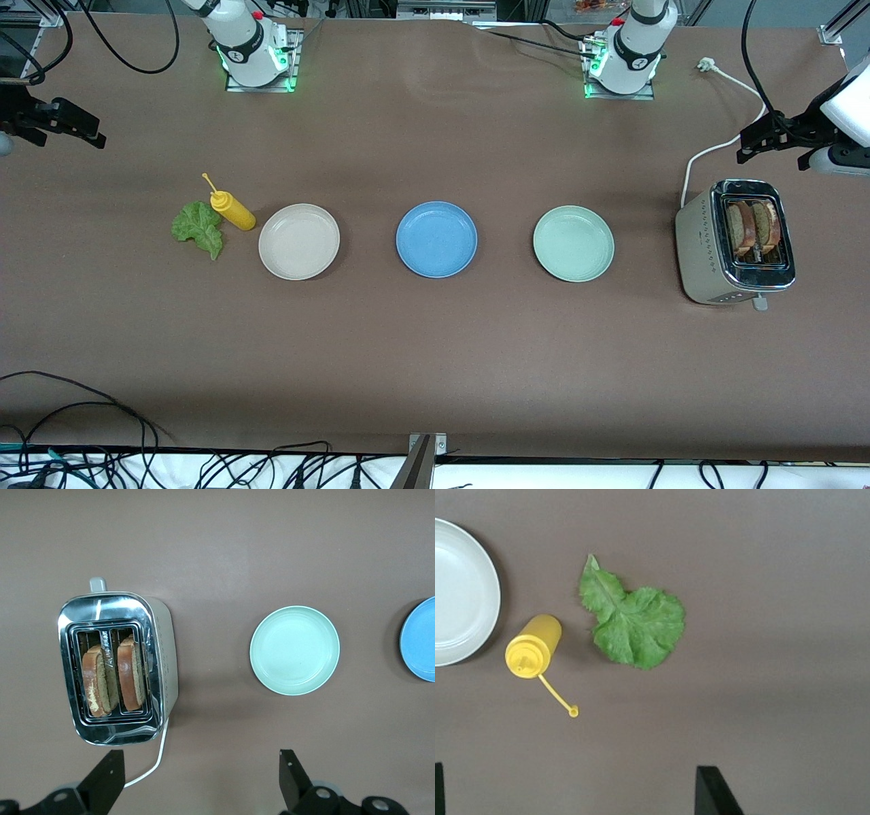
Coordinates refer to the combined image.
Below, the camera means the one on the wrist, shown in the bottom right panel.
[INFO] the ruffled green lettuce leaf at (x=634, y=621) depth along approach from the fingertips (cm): 41.2
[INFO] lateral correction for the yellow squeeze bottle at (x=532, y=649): left
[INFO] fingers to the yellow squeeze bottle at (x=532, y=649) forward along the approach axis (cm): 28.0
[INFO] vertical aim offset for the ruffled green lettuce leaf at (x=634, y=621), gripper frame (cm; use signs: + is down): -0.9
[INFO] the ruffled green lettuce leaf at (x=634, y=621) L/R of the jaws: right
